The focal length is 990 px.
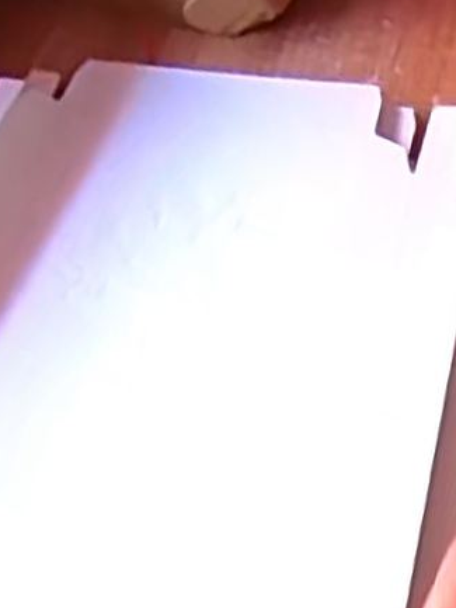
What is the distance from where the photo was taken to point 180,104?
0.66 m

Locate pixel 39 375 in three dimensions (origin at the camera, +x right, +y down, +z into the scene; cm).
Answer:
(-10.9, 4.2, 57.6)

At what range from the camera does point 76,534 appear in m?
0.56

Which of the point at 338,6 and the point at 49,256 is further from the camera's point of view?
the point at 338,6

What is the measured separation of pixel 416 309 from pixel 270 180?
120 mm

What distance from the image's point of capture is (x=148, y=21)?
731mm

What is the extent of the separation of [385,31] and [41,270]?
31.3 centimetres

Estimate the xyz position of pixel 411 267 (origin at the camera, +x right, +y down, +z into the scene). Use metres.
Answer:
(0.111, -0.022, 0.595)

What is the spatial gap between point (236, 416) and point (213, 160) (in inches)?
6.25

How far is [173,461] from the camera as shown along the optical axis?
0.58 m

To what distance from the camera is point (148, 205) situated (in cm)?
60.8

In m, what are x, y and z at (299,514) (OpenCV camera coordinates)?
(0.042, 0.123, 0.574)

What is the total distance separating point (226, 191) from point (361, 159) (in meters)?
0.09

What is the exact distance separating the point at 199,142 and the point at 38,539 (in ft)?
0.85

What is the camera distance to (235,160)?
617 mm

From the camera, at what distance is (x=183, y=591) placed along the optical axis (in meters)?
0.56

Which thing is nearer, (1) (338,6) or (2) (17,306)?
(2) (17,306)

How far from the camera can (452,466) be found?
0.60 meters

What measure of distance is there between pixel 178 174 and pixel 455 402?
0.724 feet

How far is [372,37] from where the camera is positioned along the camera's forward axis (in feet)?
2.35

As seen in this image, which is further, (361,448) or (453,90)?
(453,90)
